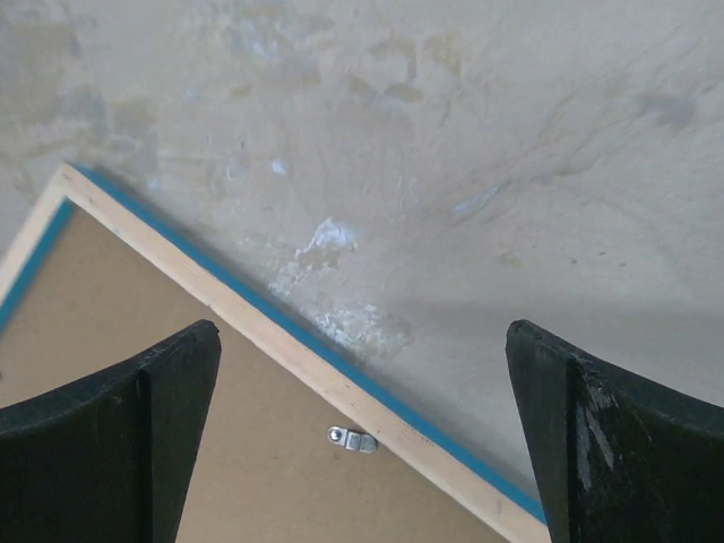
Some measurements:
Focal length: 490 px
**Question:** Which has more distance from the camera: the spot at pixel x=153, y=122 or the spot at pixel x=675, y=279?
**Answer:** The spot at pixel x=153, y=122.

**Question:** what is distance of the spot at pixel x=123, y=336 to the camera
No need to be exact.
**Answer:** 0.27 m.

**Question:** Does the spot at pixel x=368, y=427 lie farther from the camera than the spot at pixel x=114, y=360? (Y/N)
**Answer:** N.

**Question:** Distance, the spot at pixel x=153, y=122 to the spot at pixel x=114, y=360? No need to be exact.
**Answer:** 0.13 m.

**Question:** Please estimate how far the spot at pixel x=368, y=427 lies from the spot at pixel x=225, y=450. No need to be exact.
**Answer:** 0.08 m.

**Question:** Give me the depth of the spot at pixel x=170, y=111. No need to be exact.
**Answer:** 0.28 m.

